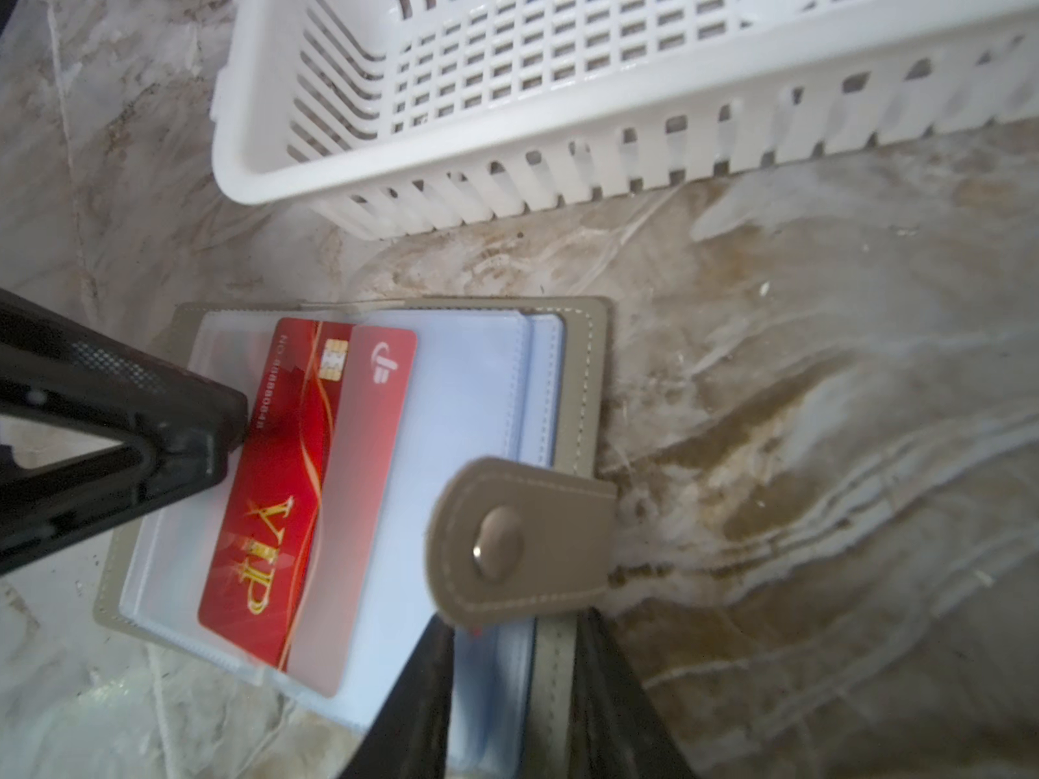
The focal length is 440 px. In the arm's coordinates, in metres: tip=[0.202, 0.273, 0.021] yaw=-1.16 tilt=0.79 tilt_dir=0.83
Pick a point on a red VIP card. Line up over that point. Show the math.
Red VIP card: at (300, 498)
Where the gripper would land: (522, 633)
Gap right in the picture: about -0.063 m
Gap up in the picture: about 0.026 m
Picture right, in the arm's axes = (cos(yaw), sin(yaw)) = (cos(-1.16), sin(-1.16)) = (0.399, -0.917)
Picture up, in the arm's axes = (-sin(yaw), cos(yaw)) = (0.917, 0.399)
Move = gap right * picture right + gap up * picture up = -0.063 * (0.399, -0.917) + 0.026 * (0.917, 0.399) = (-0.001, 0.068) m
Goal = tip + move = (0.202, 0.273) + (-0.001, 0.068) = (0.201, 0.341) m
Length of the move = sqrt((-0.001)^2 + 0.068^2) = 0.068 m
Lined up before the move (within 0.02 m)? 0.068 >= 0.02, so no
